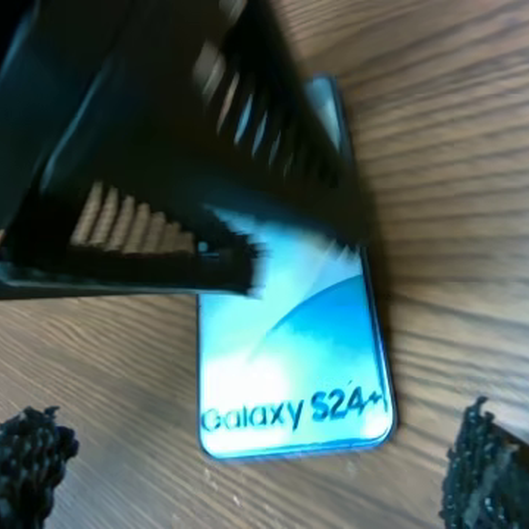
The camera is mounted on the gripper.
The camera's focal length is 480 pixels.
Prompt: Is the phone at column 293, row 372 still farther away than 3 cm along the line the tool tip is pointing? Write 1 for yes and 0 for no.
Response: 1

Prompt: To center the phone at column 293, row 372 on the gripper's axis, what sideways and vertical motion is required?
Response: 1.2 cm to the right; 4.3 cm down

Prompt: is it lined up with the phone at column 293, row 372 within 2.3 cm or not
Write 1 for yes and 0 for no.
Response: 0

